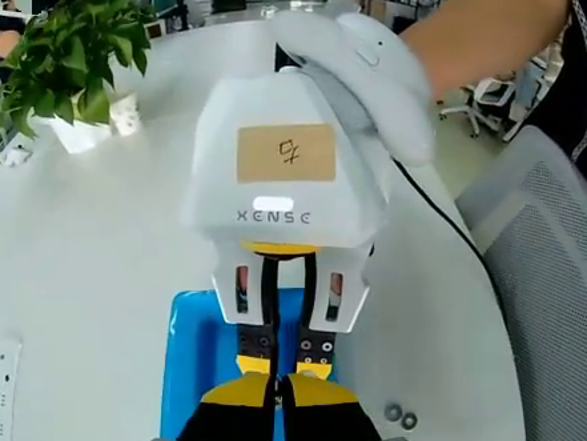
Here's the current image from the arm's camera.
[INFO] the spot at pixel column 87, row 440 depth from viewpoint: 14 cm.
[INFO] nearest to cam (the spot at pixel column 225, row 43|the spot at pixel column 244, row 27): The spot at pixel column 225, row 43.
[INFO] the spot at pixel column 244, row 27 to the spot at pixel column 60, row 239 straight line: 128 cm.
[INFO] farther object (the spot at pixel column 157, row 61 | the spot at pixel column 104, row 195): The spot at pixel column 157, row 61.
[INFO] the spot at pixel column 60, row 239 distance from viewpoint: 30 cm.
[INFO] sensor-to-spot at pixel column 406, row 253 distance: 29 cm.
